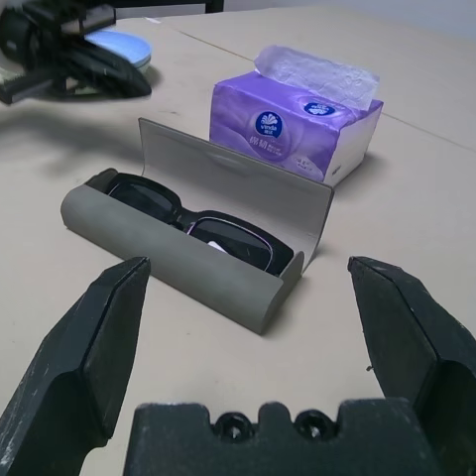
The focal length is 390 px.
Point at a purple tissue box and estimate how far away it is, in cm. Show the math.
Pixel: (267, 119)
Edges: (211, 109), (367, 145)
Apparent span = sqrt((367 - 211)**2 + (145 - 109)**2) = 160 px
Actual span ~ 13.9 cm
Depth = focal length * actual span / apparent span = 390 * 13.9 / 160 = 33.9 cm
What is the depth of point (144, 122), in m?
0.286
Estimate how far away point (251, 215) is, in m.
0.282
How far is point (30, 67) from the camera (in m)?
0.304
